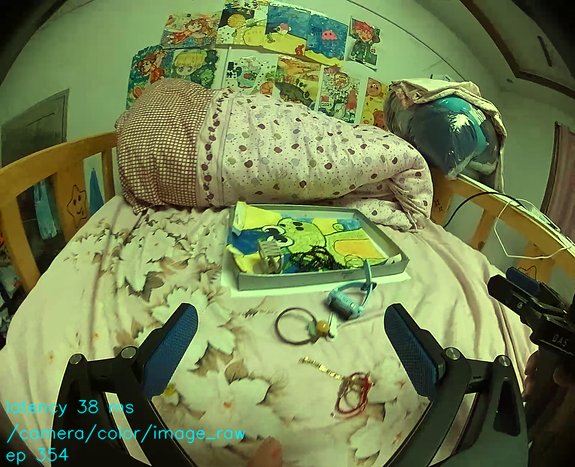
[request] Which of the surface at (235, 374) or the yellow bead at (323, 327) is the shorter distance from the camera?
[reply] the surface at (235, 374)
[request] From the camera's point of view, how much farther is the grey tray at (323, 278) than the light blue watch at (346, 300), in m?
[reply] about 0.060 metres
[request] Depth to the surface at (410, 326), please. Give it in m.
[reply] about 0.082 metres
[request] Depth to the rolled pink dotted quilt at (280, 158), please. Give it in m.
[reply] about 0.483 metres
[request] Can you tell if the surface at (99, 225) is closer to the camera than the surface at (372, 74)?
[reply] yes
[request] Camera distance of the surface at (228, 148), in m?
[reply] about 0.472 metres
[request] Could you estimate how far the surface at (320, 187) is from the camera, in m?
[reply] about 0.526 metres
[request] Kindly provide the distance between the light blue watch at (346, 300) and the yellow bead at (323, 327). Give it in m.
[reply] about 0.054 metres
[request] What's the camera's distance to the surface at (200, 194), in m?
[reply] about 0.495 metres
